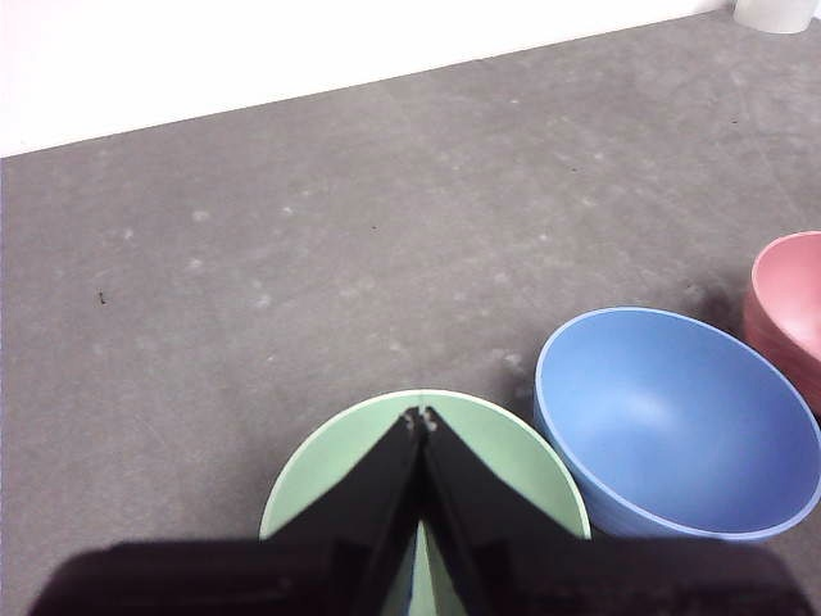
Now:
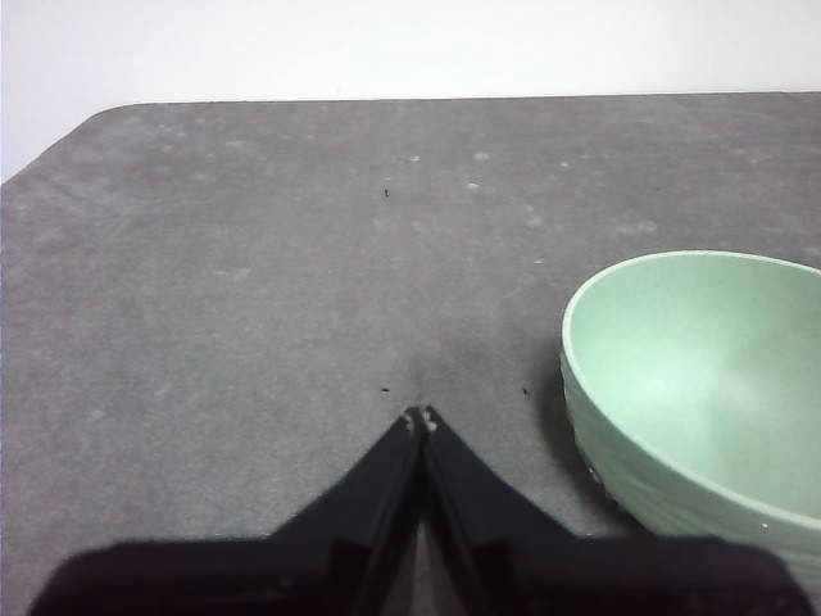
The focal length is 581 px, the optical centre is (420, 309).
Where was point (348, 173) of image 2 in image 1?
[53, 277]
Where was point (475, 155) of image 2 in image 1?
[194, 215]
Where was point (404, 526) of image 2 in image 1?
on the gripper
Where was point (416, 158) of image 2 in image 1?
[129, 233]
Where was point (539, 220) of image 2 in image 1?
[267, 299]
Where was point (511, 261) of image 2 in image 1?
[244, 365]
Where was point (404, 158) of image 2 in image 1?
[116, 236]
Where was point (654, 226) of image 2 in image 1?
[373, 282]
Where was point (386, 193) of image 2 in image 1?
[102, 298]
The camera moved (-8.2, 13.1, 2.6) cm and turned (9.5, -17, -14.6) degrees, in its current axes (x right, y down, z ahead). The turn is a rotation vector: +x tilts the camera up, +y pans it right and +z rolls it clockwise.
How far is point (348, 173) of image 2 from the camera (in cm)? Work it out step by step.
Match in image 1: (53, 277)
Lens distortion: small
Without the rotation = (53, 277) rotated by (-9.5, 17, 14.6) degrees = (267, 311)
Disparity in y = 311 - 173 = 138 px
Pixels from centre = 311 - 309 = 2 px
Depth = (focal length * move down - pixels from centre * move ahead) / disparity = (581 * 13.1 - 2 * 2.6) / 138 = (7611.1 - 5.2) / 138 = 7605.9 / 138 = 55.1 cm
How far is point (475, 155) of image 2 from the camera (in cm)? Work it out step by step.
Match in image 1: (194, 215)
Lens distortion: small
Without the rotation = (194, 215) rotated by (-9.5, 17, 14.6) degrees = (394, 286)
Disparity in y = 286 - 155 = 131 px
Pixels from centre = 286 - 309 = -23 px
Depth = (focal length * move down - pixels from centre * move ahead) / disparity = (581 * 13.1 - (-23) * 2.6) / 131 = (7611.1 - (-59.8)) / 131 = 7670.9 / 131 = 58.6 cm
